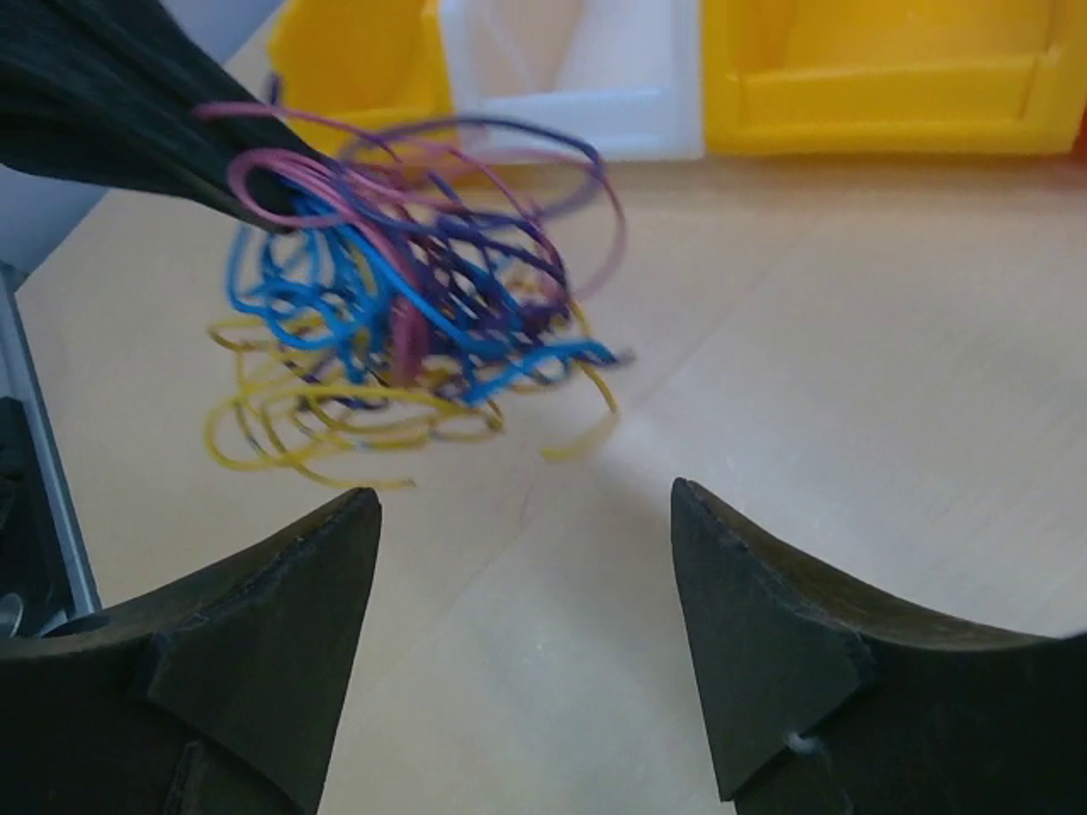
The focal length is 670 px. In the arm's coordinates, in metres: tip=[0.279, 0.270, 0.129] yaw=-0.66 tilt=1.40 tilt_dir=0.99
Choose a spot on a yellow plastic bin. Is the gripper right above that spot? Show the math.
Yellow plastic bin: pixel (360, 63)
Going straight down, the gripper lands at: (657, 599)
Offset right in the image ≈ -0.136 m
Offset up in the image ≈ 0.314 m
Image right, in the arm's axes = (cos(yaw), sin(yaw)) = (cos(-0.66), sin(-0.66)) = (0.790, -0.613)
Image up, in the arm's axes = (-sin(yaw), cos(yaw)) = (0.613, 0.790)
Move = offset right * image right + offset up * image up = -0.136 * (0.790, -0.613) + 0.314 * (0.613, 0.790) = (0.085, 0.331) m
New position = tip + move = (0.279, 0.270) + (0.085, 0.331) = (0.364, 0.601) m
Length of the move = sqrt(0.085^2 + 0.331^2) = 0.342 m
Lined up (within 0.02 m)? 0.342 >= 0.02, so no
